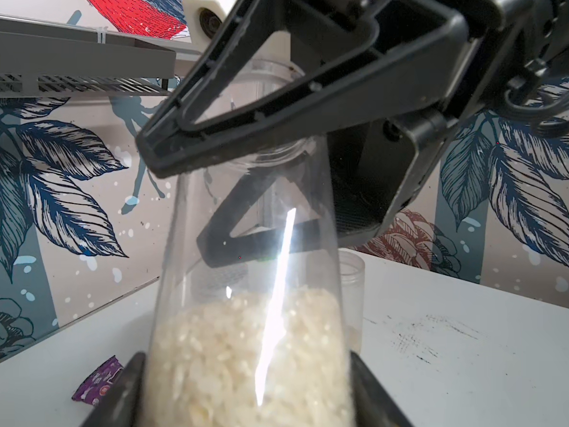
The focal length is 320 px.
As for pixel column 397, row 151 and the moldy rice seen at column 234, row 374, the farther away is pixel column 397, row 151.
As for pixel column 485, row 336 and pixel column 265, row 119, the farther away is pixel column 485, row 336.
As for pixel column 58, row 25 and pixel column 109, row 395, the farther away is pixel column 58, row 25.
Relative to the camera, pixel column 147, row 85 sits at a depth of 414 millimeters.
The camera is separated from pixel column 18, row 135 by 420 millimeters.
